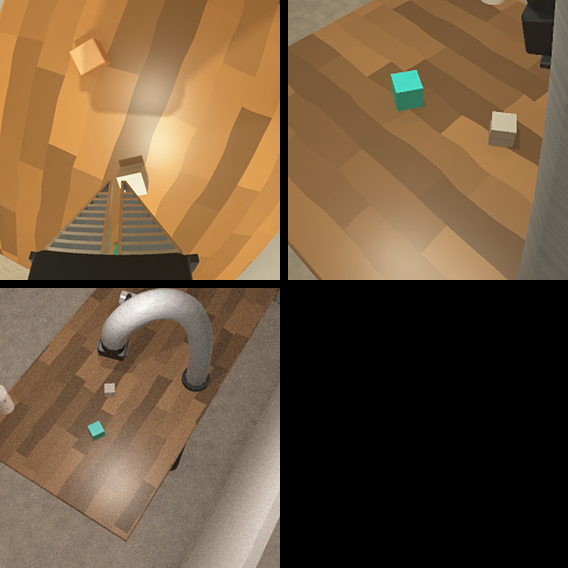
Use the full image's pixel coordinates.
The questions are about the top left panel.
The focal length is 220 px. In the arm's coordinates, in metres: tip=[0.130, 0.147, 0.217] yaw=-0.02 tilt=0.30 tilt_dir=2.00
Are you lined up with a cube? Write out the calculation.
Cube: pixel (134, 177)
Going straight down, the gripper lands at: (134, 136)
Gap right in the picture ≈ 0.003 m
Gap up in the picture ≈ -0.044 m
Picture right, in the arm's axes = (cos(yaw), sin(yaw)) = (cos(-0.02), sin(-0.02)) = (1.000, -0.020)
Picture up, in the arm's axes = (-sin(yaw), cos(yaw)) = (0.020, 1.000)
Move = gap right × picture right + gap up × picture up = 0.003 × (1.000, -0.020) + (-0.044) × (0.020, 1.000) = (0.002, -0.044) m
Goal = tip + move = (0.130, 0.147) + (0.002, -0.044) = (0.132, 0.103) m
Distance to move = √(0.002² + (-0.044)²) = 0.044 m
Lined up (within 0.02 m)? 0.044 ≥ 0.02, so no
